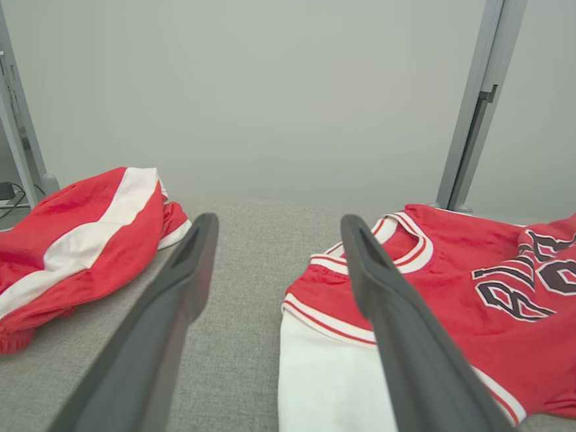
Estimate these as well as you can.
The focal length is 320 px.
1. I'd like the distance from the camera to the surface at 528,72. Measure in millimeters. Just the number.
578
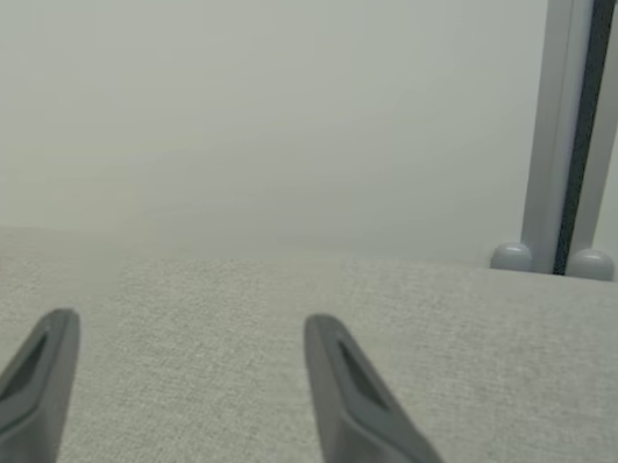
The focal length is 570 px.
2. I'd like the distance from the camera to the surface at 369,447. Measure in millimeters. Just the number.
78
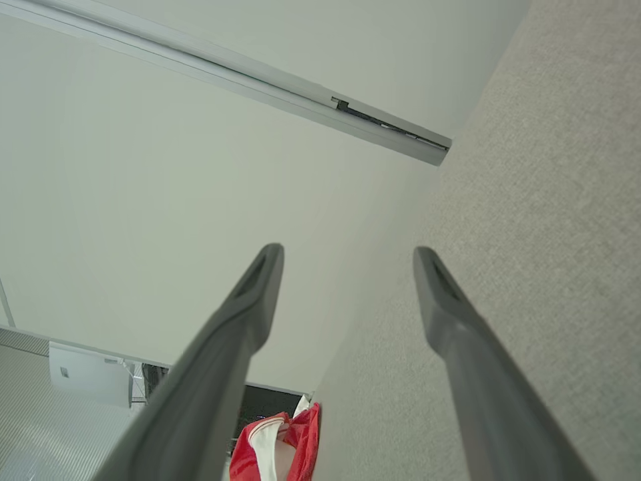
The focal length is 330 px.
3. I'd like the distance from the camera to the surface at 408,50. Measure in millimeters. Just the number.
547
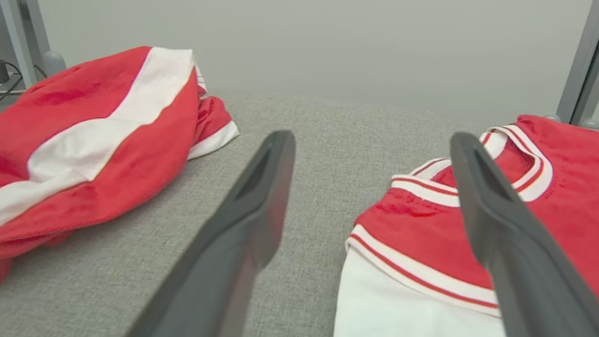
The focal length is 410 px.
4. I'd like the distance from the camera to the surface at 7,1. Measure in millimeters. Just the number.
943
